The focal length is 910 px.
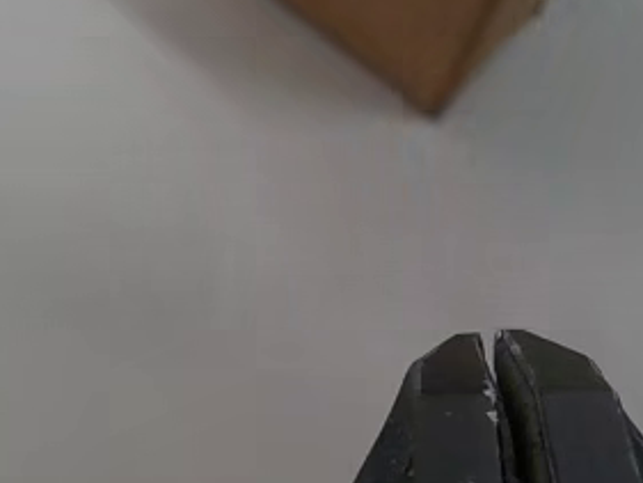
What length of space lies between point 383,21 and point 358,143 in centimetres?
2.5

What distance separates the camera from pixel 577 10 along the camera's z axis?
0.225 meters

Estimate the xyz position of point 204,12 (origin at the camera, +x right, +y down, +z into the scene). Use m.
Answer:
(-0.025, -0.049, 0.199)

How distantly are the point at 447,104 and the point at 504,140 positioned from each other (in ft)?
0.049

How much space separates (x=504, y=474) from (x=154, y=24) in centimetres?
15.0

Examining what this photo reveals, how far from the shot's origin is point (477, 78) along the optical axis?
205 millimetres

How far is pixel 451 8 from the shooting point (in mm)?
175

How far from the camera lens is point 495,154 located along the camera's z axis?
19.5 cm

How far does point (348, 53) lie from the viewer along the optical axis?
0.658ft

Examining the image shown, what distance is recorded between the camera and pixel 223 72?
191mm

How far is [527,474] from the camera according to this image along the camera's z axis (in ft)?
0.220

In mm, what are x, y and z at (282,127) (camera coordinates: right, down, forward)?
(-8, -23, 187)

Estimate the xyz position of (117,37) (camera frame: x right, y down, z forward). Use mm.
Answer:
(-41, -42, 191)

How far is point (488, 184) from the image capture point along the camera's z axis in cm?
19.0

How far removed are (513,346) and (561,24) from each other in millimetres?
156

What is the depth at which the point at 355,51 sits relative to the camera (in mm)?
199
